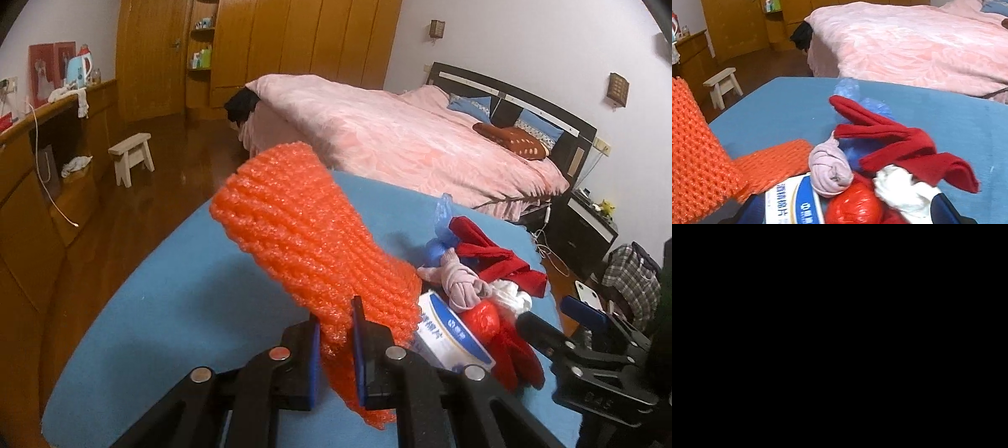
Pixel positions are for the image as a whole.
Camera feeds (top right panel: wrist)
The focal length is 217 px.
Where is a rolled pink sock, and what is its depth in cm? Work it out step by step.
Location: (829, 168)
Edge pixels: (811, 175), (846, 157)
Span in the image = √((846 - 811)² + (175 - 157)²) = 39 px
Physical span ≈ 3.8 cm
Depth = focal length × physical span / span in the image = 217 × 3.8 / 39 = 21.1 cm
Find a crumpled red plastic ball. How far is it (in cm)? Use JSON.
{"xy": [854, 214], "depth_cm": 17.6}
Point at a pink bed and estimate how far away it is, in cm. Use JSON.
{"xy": [935, 48], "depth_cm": 58.4}
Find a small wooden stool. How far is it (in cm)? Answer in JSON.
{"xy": [723, 87], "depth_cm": 159.3}
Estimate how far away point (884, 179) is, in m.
0.181
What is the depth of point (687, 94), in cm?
17.6
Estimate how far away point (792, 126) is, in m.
0.355
